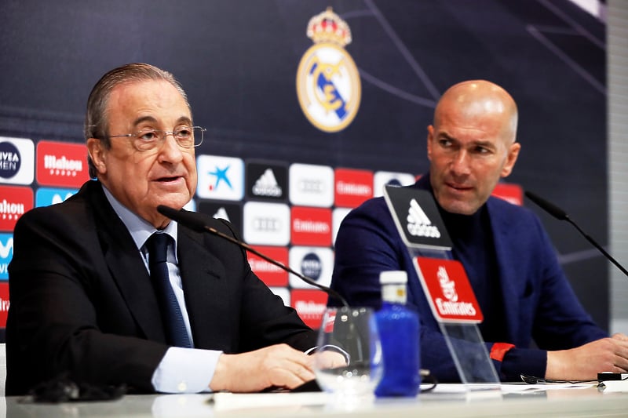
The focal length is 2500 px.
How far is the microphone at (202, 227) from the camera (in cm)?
487.1
